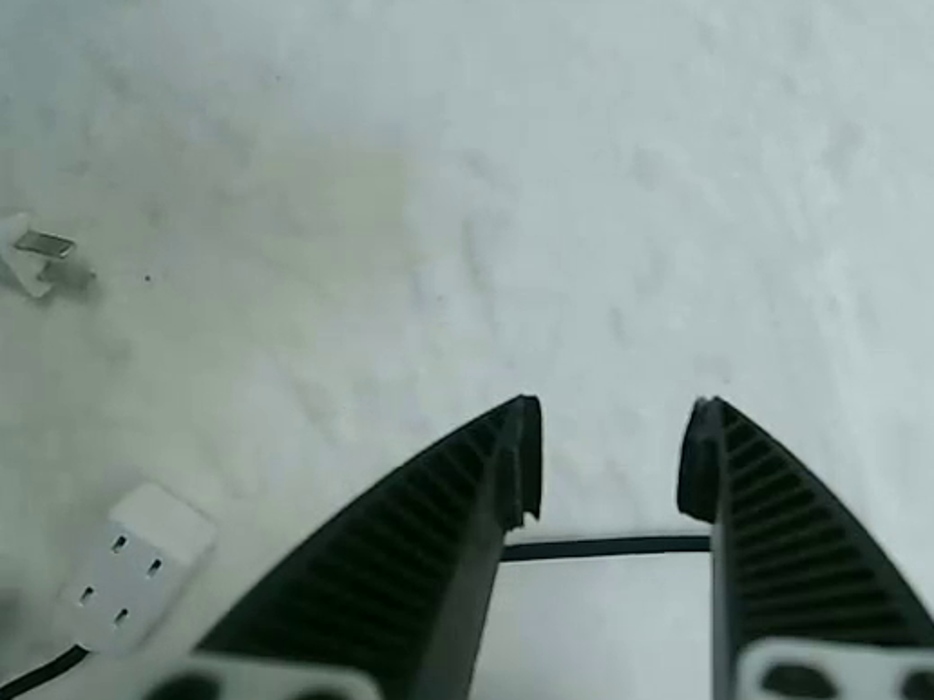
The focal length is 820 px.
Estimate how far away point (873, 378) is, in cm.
23.1
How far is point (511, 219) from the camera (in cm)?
22.9
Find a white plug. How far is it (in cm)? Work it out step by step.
Position in the image: (152, 539)
Edge pixels: (90, 545), (172, 601)
Apparent span = √((172 − 90)² + (601 − 545)²) = 99 px
Physical span ≈ 3.2 cm
Distance = focal length × physical span / apparent span = 820 × 3.2 / 99 = 26.5 cm
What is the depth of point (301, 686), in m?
0.075
